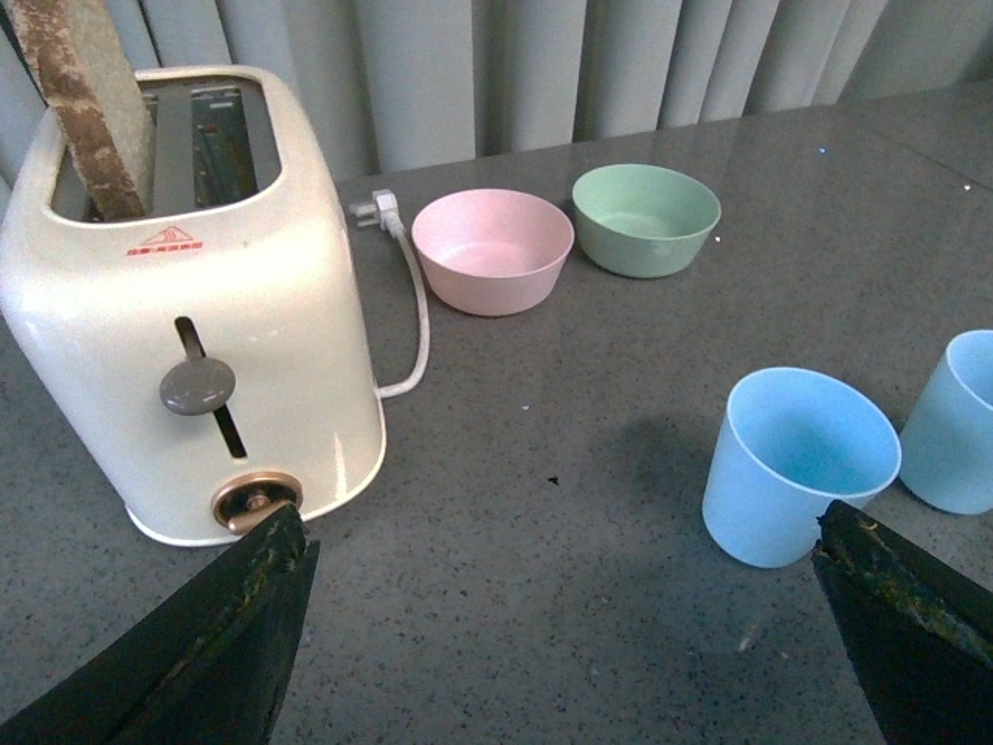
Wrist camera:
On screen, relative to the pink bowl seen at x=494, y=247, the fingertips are lower.
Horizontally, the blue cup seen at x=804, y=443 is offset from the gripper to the right.
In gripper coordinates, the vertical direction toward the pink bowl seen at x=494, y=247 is down.
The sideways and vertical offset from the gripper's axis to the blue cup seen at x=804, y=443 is 151mm right and 118mm down.
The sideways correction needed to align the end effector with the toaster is 116mm left.
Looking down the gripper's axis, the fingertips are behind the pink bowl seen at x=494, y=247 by 410mm.
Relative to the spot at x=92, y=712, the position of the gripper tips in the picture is higher.
